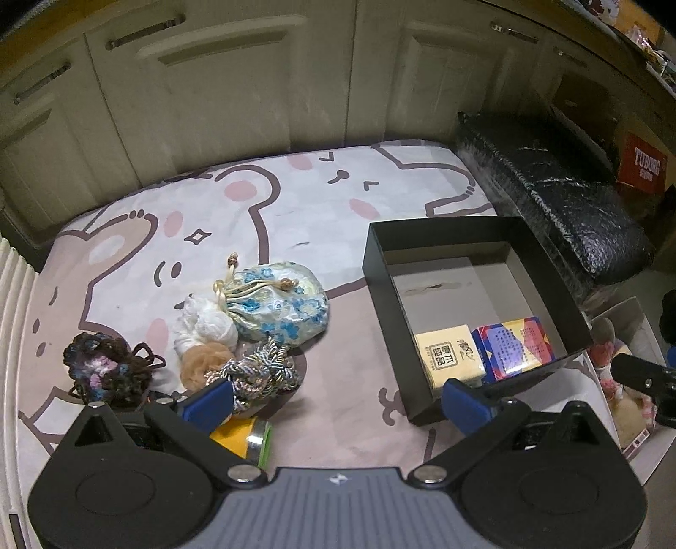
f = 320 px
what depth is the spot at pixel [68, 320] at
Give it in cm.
30.1 centimetres, roughly.
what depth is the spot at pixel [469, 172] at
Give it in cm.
46.1 centimetres, roughly.
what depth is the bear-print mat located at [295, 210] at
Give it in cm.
39.0 centimetres, roughly.
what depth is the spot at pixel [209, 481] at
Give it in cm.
5.7 centimetres, roughly.
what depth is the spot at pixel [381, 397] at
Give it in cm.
27.3 centimetres, roughly.
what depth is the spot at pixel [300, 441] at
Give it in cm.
24.9 centimetres, roughly.
